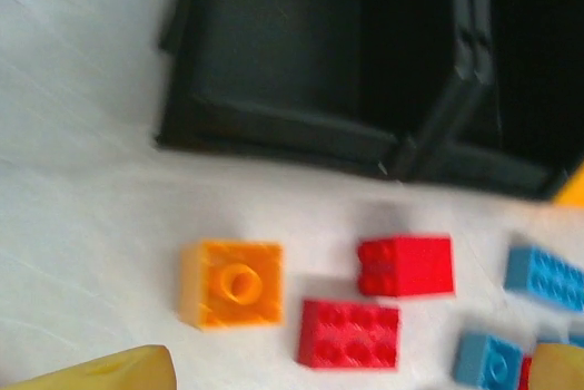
Query: Sorting items by how far they are from the camera, closest first, does the blue brick at (x=488, y=362) come after the orange square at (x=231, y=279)?
Result: yes
Query: Which direction in the camera image, left or right, would you advise sending the gripper so it ends up nearer the orange square?
Result: left
Query: To approach the orange square from the side away from the blue brick at (x=488, y=362), do I come in from the right or left, in the camera view?
Result: left
Query: If the photo were flipped upside down, which of the orange square or the blue brick at (x=488, y=362) would end up nearer the bottom edge?
Result: the orange square
Query: Which half of the photo, left or right, would you crop off to get rid of the blue brick at (x=488, y=362)?
Result: right
